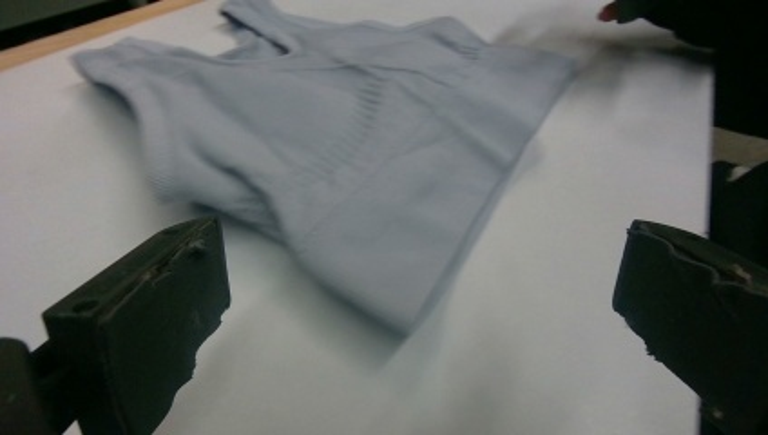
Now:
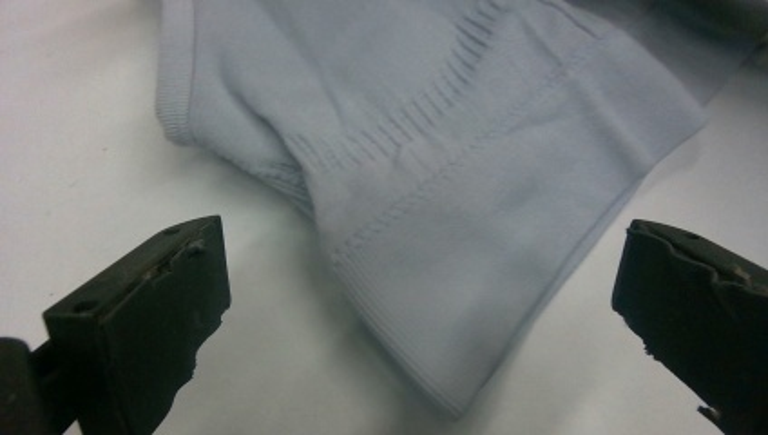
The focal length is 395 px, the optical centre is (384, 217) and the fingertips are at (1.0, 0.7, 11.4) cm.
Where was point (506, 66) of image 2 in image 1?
[394, 113]
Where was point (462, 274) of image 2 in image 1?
[393, 244]
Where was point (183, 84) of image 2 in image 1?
[165, 157]
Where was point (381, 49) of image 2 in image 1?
[306, 117]
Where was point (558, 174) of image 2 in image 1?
[448, 176]
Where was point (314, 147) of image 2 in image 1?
[271, 179]
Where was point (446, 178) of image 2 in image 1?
[368, 187]
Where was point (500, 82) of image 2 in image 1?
[393, 123]
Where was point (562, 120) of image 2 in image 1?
[442, 141]
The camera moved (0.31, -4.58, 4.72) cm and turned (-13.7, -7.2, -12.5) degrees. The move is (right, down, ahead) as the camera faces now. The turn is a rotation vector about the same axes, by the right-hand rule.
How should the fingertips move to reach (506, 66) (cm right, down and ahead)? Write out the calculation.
Match in image 1: (394, 113)
Lens distortion: small
With the camera's turn undone = (394, 113) rotated by (13.7, 7.2, 12.5) degrees = (484, 12)
Parallax in y = 12 - 66 = -54 px
Pixels from centre = 12 - 217 = -205 px
Depth = (focal length · move down - pixels from centre · move ahead) / parallax = (395 · (-4.58) - (-205) · 4.72) / (-54) = (-1809.1 - (-967.6)) / (-54) = -841.5 / (-54) = 15.6 cm
Right of the camera = (x - centre x) · depth / focal length = (506 - 384) · 15.6 / 395 = 4.8 cm
Down from the camera = (y - centre y) · depth / focal length = (66 - 217) · 15.6 / 395 = -6.0 cm
From the fingertips = (right, down, depth) - fingertips = (4.8, -6.0, 15.6) - (1.0, 0.7, 11.4) = (3.8, -6.7, 4.2) cm
Between the fingers? no
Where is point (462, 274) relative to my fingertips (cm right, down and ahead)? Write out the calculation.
Match in image 1: (393, 244)
Lens distortion: small
With the camera's turn undone = (393, 244) rotated by (13.7, 7.2, 12.5) degrees = (448, 156)
Parallax in y = 156 - 274 = -118 px
Pixels from centre = 156 - 217 = -61 px
Depth = (focal length · move down - pixels from centre · move ahead) / parallax = (395 · (-4.58) - (-61) · 4.72) / (-118) = (-1809.1 - (-287.92)) / (-118) = -1521.18 / (-118) = 12.9 cm
Right of the camera = (x - centre x) · depth / focal length = (462 - 384) · 12.9 / 395 = 2.5 cm
Down from the camera = (y - centre y) · depth / focal length = (274 - 217) · 12.9 / 395 = 1.9 cm
From the fingertips = (right, down, depth) - fingertips = (2.5, 1.9, 12.9) - (1.0, 0.7, 11.4) = (1.5, 1.2, 1.5) cm
Between the fingers? maybe
